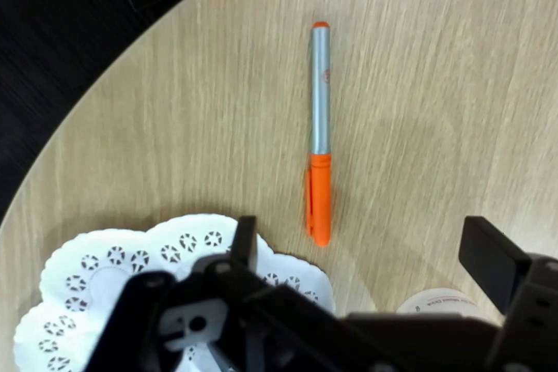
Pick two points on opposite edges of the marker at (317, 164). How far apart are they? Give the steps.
Real size: about 14.1 cm
Edge pixels: (317, 244), (319, 21)
Size in pixels = sqrt((319 - 317)^2 + (244 - 21)^2) = 223 px
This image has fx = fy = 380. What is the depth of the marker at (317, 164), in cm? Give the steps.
Depth = focal length * real size / size in pixels = 380 * 14.1 / 223 = 24.0 cm
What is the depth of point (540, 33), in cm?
23.5
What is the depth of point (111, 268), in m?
0.260
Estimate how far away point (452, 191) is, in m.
0.263
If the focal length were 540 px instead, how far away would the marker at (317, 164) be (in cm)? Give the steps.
Depth = focal length * real size / size in pixels = 540 * 14.1 / 223 = 34.1 cm
